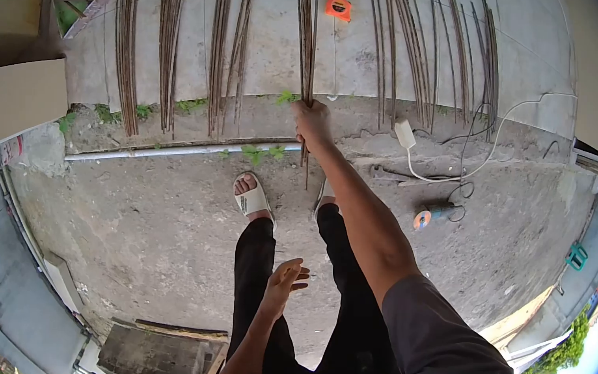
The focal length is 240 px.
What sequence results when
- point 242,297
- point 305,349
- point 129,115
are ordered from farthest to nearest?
point 305,349 > point 129,115 > point 242,297

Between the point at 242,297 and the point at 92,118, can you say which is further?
the point at 92,118

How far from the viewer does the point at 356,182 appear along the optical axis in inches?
16.24

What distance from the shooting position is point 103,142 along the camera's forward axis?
72.3cm

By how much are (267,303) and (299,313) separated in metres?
0.916

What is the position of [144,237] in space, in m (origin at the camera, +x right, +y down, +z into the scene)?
(-0.729, 0.246, 0.966)

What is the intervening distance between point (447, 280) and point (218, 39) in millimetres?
1751

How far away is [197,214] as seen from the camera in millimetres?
936

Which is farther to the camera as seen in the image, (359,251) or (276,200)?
(276,200)

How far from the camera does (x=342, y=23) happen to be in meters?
0.612

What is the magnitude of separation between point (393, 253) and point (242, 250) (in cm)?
52.4

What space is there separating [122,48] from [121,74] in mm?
97

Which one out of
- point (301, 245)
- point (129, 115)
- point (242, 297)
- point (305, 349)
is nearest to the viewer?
point (242, 297)

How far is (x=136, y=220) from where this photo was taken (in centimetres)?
92.3

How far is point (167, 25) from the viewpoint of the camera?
1.811 feet

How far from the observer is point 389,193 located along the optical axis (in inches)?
38.58

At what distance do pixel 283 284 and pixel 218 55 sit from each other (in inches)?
26.05

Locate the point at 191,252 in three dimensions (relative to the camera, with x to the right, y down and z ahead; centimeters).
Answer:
(-50.1, 31.3, 103.2)

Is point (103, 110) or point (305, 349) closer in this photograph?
point (103, 110)

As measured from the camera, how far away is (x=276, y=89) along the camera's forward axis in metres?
0.696

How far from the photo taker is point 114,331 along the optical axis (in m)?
1.200

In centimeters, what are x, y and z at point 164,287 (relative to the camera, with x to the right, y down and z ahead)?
(-73.6, 56.7, 111.2)

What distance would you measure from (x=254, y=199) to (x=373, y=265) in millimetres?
585
